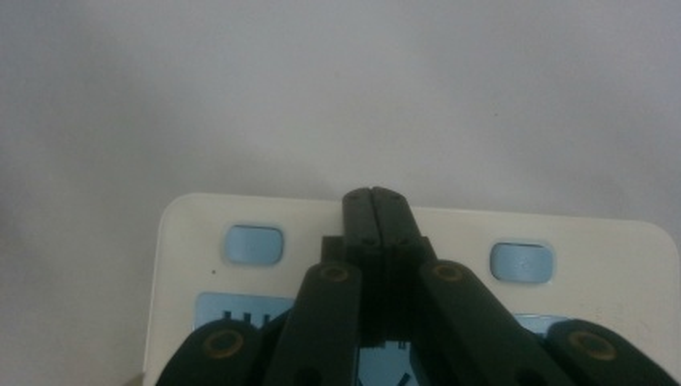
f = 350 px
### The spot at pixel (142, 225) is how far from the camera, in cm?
about 14.1 cm

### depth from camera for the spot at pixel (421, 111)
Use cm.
about 14.2 cm

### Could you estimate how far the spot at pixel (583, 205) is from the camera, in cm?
about 13.8 cm

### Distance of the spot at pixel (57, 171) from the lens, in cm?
about 14.3 cm

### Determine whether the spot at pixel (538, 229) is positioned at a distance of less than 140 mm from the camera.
yes

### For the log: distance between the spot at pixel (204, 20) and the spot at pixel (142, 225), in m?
about 0.090 m

